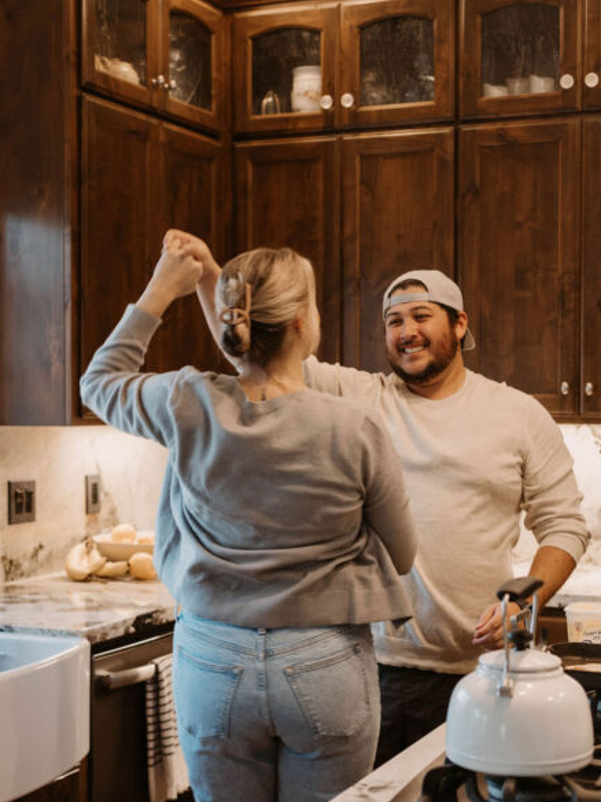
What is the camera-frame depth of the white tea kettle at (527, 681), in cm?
128.3
